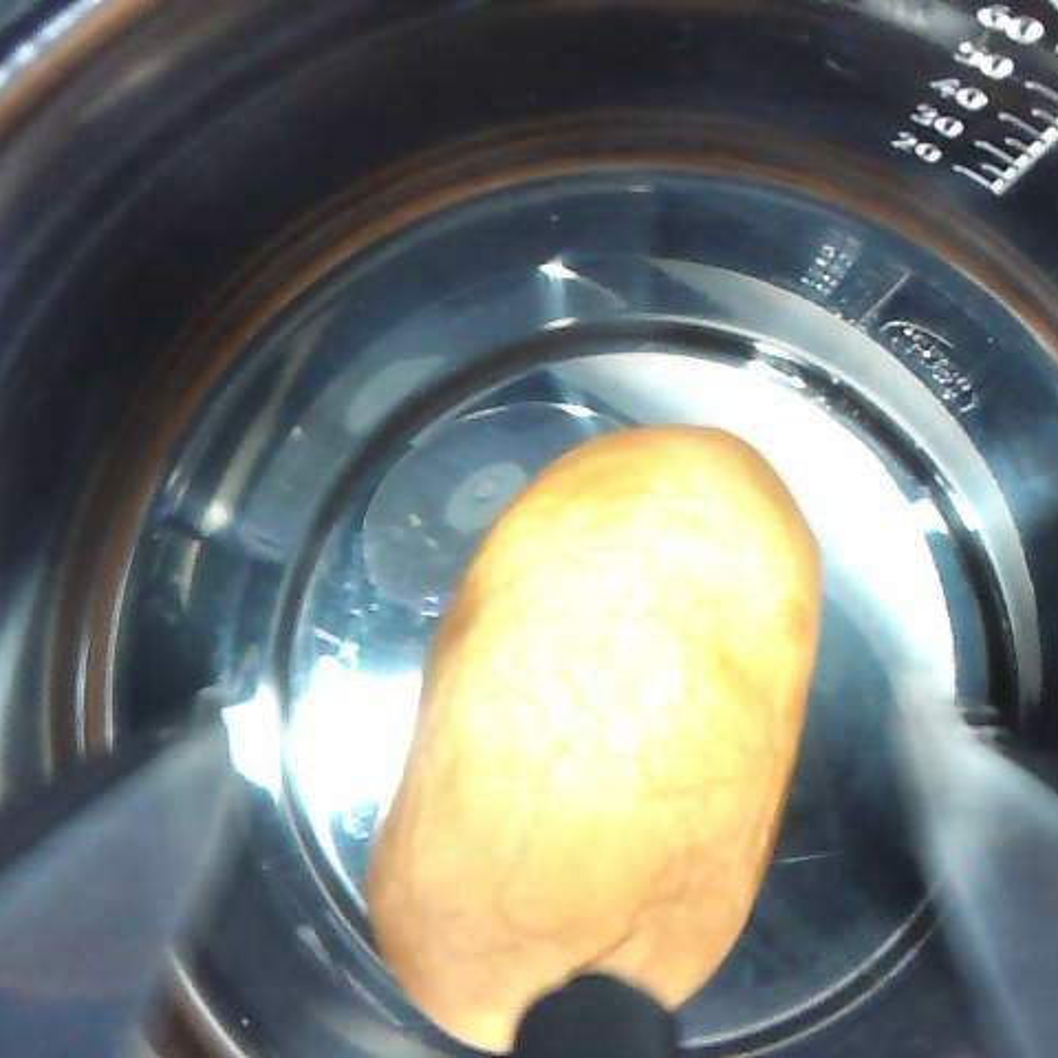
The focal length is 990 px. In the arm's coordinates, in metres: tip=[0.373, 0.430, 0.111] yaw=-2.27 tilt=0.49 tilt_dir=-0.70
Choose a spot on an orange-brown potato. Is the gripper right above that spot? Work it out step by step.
Orange-brown potato: pixel (607, 748)
Going straight down, the gripper lands at: (578, 717)
Gap right in the picture ≈ 0.003 m
Gap up in the picture ≈ -0.002 m
Picture right, in the arm's axes = (cos(yaw), sin(yaw)) = (cos(-2.27), sin(-2.27)) = (-0.644, -0.765)
Picture up, in the arm's axes = (-sin(yaw), cos(yaw)) = (0.765, -0.644)
Move = gap right × picture right + gap up × picture up = 0.003 × (-0.644, -0.765) + (-0.002) × (0.765, -0.644) = (-0.003, -0.001) m
New position = tip + move = (0.373, 0.430) + (-0.003, -0.001) = (0.370, 0.429) m
Distance to move = √((-0.003)² + (-0.001)²) = 0.003 m
Lined up (within 0.02 m)? 0.003 < 0.02, so yes
